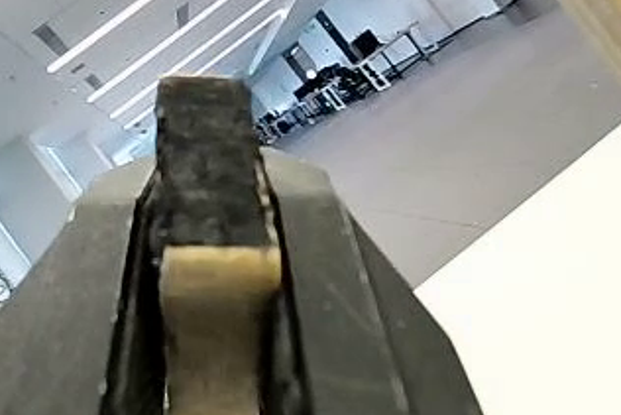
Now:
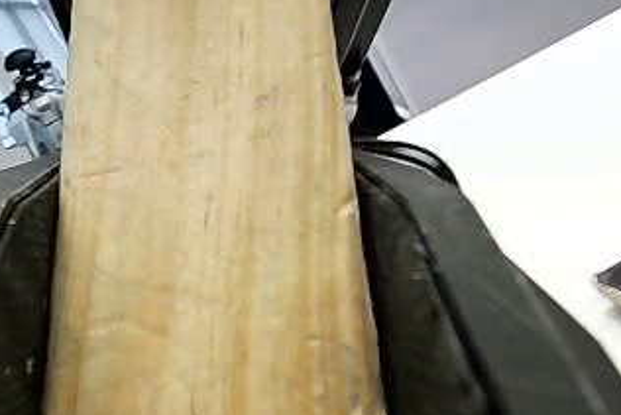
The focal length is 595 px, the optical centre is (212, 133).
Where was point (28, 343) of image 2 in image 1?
on the gripper
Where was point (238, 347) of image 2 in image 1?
out of view
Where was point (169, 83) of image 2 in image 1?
out of view
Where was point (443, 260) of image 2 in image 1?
on the gripper
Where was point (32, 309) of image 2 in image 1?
on the gripper
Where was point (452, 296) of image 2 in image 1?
on the gripper
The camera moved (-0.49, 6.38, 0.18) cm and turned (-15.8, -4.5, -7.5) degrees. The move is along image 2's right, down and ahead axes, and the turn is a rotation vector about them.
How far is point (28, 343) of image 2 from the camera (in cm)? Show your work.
In image 1: it moves with the camera, so can't triangulate
Depth by eye ~ 6.8 cm
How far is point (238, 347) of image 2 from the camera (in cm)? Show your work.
In image 1: out of view, so can't triangulate
Depth by eye ~ 7.0 cm
